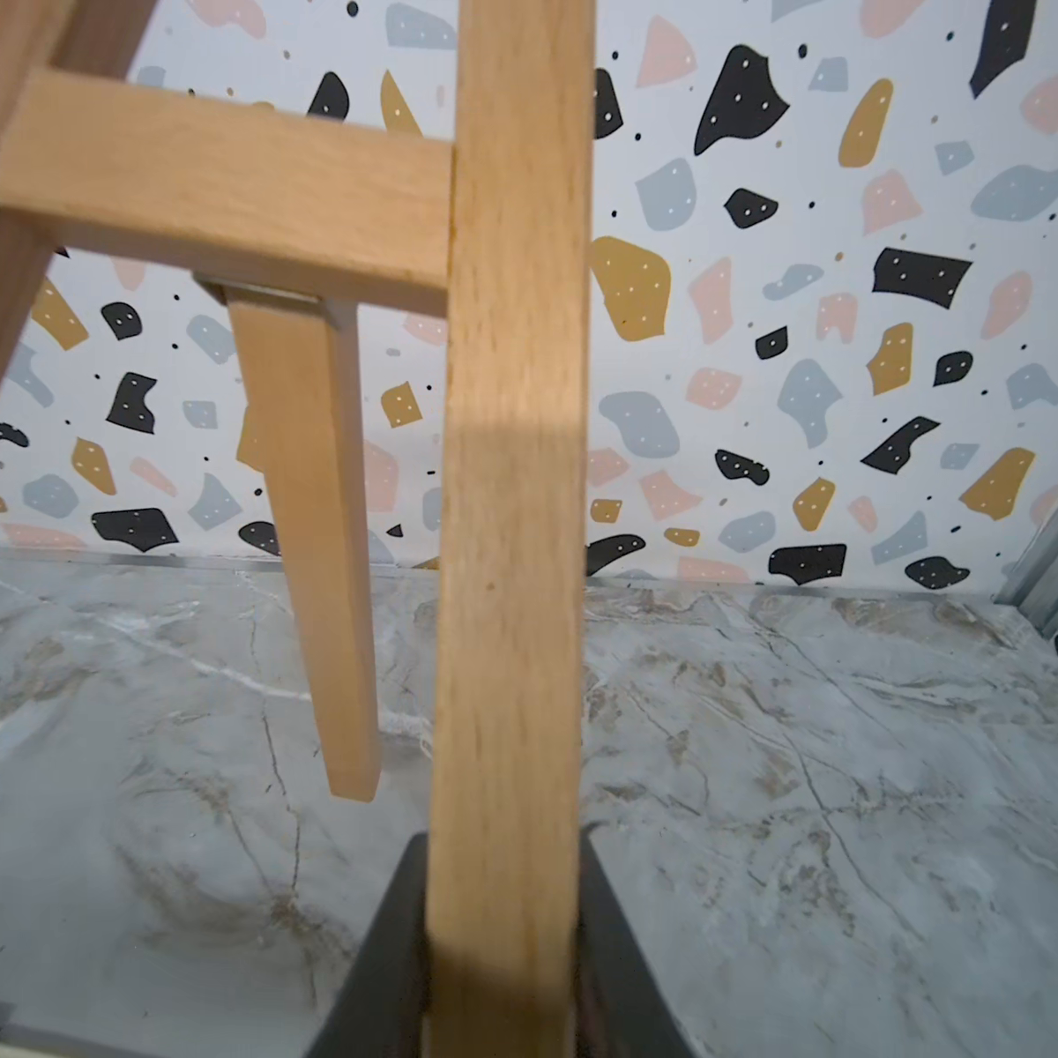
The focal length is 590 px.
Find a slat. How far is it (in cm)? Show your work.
Pixel: (237, 192)
Edge pixels: (0, 149), (446, 230)
Size in the image = √((446 - 0)² + (230 - 149)²) = 453 px
Actual size ≈ 6.3 cm
Distance = focal length · actual size / size in the image = 590 · 6.3 / 453 = 8.2 cm
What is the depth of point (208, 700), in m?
0.332
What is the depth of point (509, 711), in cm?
7.3
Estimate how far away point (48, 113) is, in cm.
8.2
